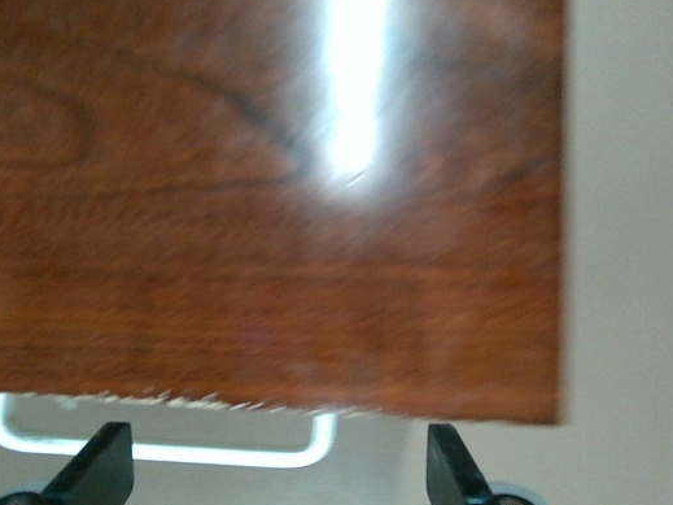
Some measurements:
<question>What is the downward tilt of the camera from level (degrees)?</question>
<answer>80</answer>
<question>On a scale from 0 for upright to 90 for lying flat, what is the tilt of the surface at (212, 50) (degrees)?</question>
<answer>90</answer>
